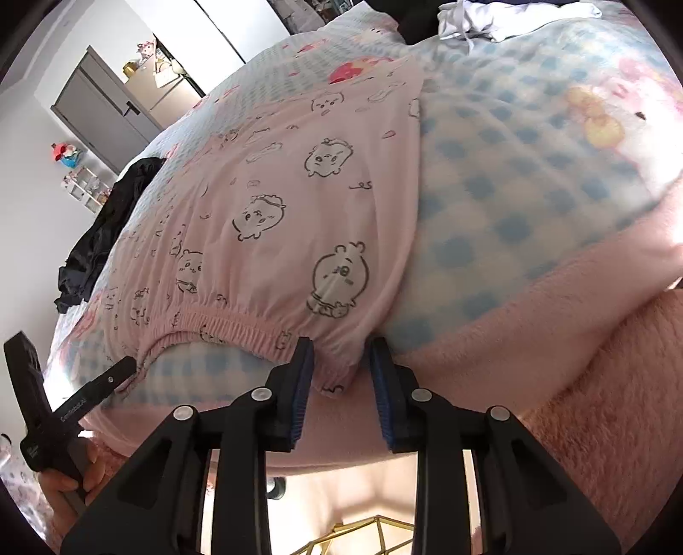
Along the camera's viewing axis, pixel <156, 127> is 182 cm out.
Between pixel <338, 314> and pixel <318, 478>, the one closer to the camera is pixel <338, 314>.
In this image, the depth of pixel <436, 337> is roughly 10 cm.
